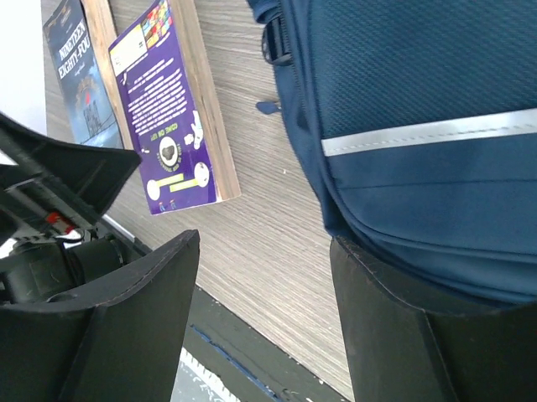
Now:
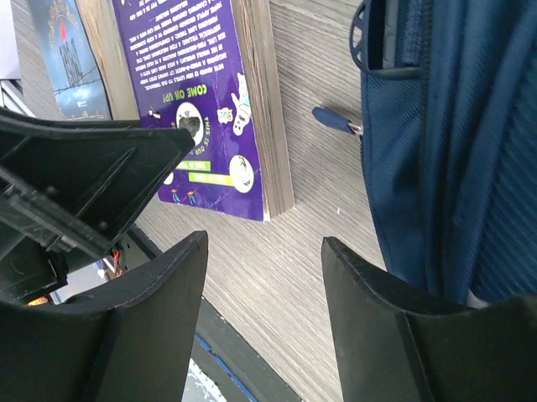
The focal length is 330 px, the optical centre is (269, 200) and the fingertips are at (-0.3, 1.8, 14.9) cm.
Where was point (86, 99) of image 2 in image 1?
[102, 142]
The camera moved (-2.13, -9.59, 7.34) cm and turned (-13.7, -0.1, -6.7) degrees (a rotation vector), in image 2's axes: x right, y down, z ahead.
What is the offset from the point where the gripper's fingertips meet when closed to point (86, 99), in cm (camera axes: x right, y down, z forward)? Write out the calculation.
Same point in image 1: (102, 142)
Lens distortion: small
With the camera's turn undone = (102, 142) rotated by (13.7, 0.1, 6.7) degrees = (102, 34)
Parallax in y = 34 − 99 = -65 px
Pixels from centre = 34 − 200 = -166 px
Depth = (focal length × move down − pixels from centre × move ahead) ÷ parallax = (330 × (-9.59) − (-166) × 7.34) ÷ (-65) = (-3164.7 − (-1218.44)) ÷ (-65) = -1946.26 ÷ (-65) = 29.9 cm
Right of the camera ≈ -16.9 cm
Down from the camera ≈ -9.3 cm
From the fingertips = (right, down, depth) − fingertips = (-16.9, -9.3, 29.9) − (-0.3, 1.8, 14.9) = (-16.6, -11.1, 15.0) cm
Between the fingers? no
